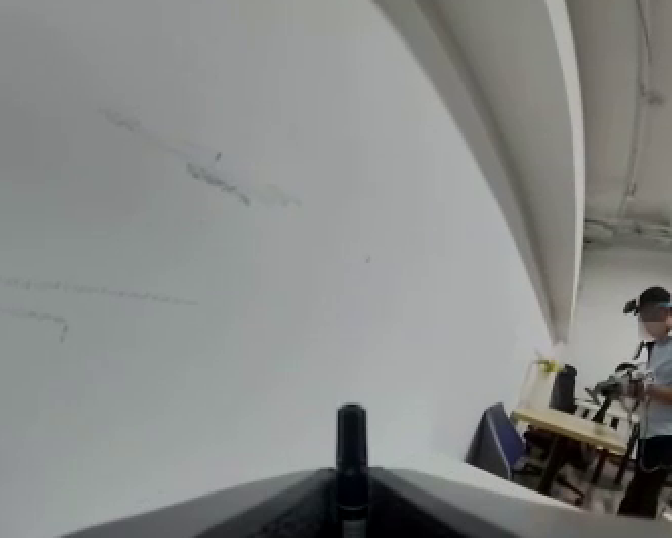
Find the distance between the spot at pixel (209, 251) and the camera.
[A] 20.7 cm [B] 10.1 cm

[A] 20.7 cm

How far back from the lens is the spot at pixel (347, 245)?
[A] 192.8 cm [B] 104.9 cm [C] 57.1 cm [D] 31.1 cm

[D] 31.1 cm

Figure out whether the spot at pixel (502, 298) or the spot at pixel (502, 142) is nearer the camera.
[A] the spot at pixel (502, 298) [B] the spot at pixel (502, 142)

[B] the spot at pixel (502, 142)

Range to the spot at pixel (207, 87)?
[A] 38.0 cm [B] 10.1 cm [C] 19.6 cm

[C] 19.6 cm

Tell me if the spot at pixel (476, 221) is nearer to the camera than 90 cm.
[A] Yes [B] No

[A] Yes

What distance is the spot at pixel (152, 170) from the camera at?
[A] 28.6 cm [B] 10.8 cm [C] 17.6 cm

[C] 17.6 cm

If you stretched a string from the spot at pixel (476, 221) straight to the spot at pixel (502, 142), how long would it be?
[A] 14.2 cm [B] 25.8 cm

[B] 25.8 cm

